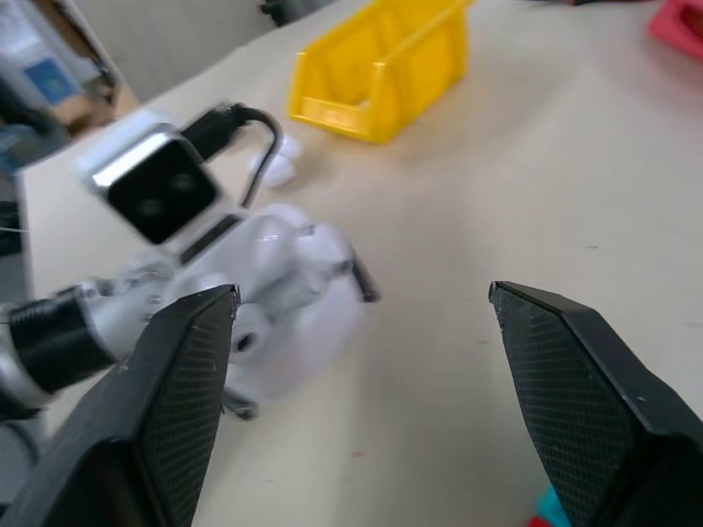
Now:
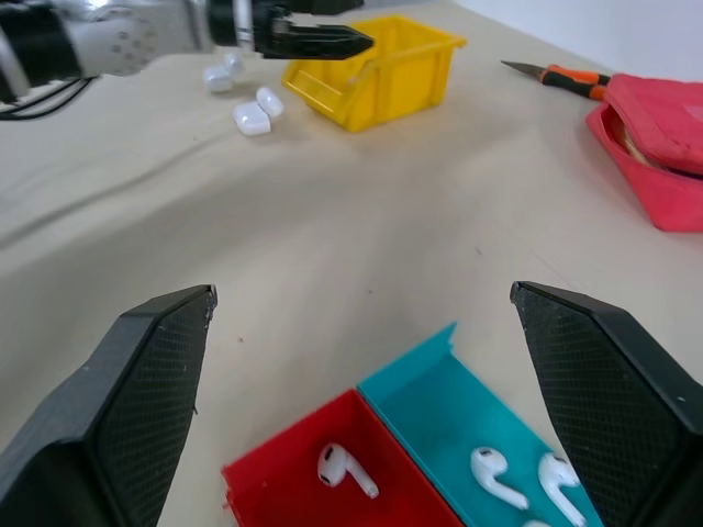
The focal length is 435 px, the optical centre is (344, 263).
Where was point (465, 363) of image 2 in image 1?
hidden
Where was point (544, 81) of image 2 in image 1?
[575, 3]
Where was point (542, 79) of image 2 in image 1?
[572, 2]
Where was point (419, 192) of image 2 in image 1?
[487, 190]
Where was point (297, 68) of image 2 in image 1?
[300, 96]
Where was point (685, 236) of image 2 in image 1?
out of view
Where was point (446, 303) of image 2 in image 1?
hidden
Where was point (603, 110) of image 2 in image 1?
[672, 9]
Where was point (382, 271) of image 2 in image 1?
[485, 307]
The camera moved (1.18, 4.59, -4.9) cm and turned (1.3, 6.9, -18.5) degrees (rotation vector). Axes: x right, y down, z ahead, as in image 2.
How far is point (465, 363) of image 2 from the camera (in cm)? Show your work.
In image 1: hidden, so can't triangulate
Depth by eye ≈ 25.5 cm
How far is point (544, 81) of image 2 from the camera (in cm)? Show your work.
In image 1: (575, 3)
Lens distortion: small
Without the rotation = (575, 3) rotated by (-1.3, -6.9, 18.5) degrees = (573, 104)
Shift in x = 573 − 544 = 29 px
Pixels from centre = 573 − 344 = 229 px
Depth = (focal length × move right − pixels from centre × move ahead) ÷ shift = (435 × 1.18 − 229 × (-4.9)) ÷ 29 = (513.3 − (-1122.1)) ÷ 29 = 1635.4 ÷ 29 = 56.4 cm
